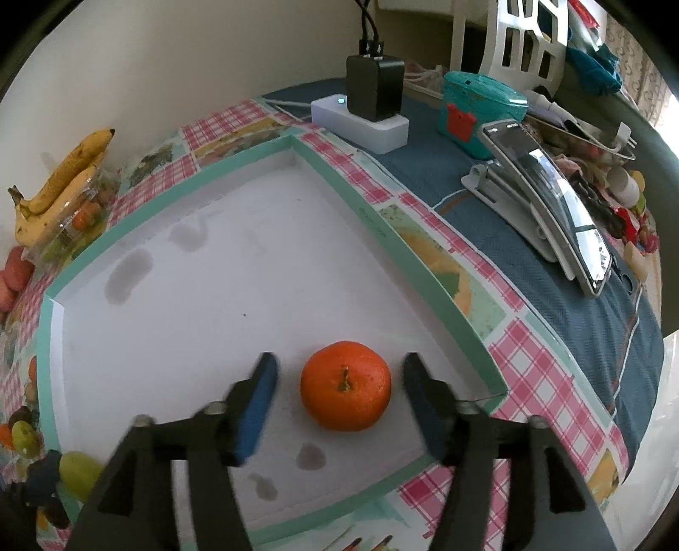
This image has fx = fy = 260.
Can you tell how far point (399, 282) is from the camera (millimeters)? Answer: Approximately 146 millimeters.
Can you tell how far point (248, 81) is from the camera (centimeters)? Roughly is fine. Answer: About 32 centimeters from the camera.
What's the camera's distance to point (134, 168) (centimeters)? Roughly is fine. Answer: Maybe 28 centimeters.
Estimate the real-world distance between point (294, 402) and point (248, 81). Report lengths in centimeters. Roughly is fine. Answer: 48 centimeters
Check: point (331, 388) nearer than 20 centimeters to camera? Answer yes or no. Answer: Yes.
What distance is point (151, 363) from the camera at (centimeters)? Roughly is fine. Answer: Point (151, 363) sits about 13 centimeters away.
